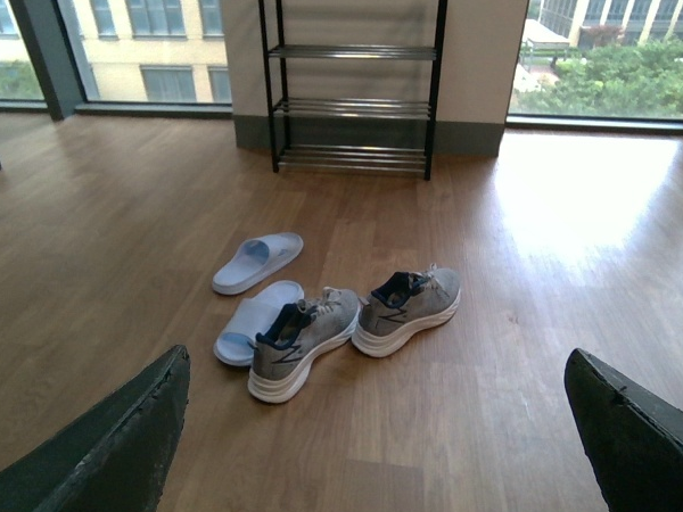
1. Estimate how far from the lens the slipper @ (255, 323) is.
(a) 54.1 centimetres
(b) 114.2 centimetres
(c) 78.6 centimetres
(c) 78.6 centimetres
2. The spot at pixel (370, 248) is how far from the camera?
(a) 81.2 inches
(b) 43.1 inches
(b) 43.1 inches
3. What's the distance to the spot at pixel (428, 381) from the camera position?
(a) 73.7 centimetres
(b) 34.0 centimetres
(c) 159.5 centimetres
(a) 73.7 centimetres
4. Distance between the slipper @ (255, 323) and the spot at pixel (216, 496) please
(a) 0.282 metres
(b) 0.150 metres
(a) 0.282 metres
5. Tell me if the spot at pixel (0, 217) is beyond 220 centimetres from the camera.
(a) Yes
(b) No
(b) No
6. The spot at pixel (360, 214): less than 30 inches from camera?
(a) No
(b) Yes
(a) No
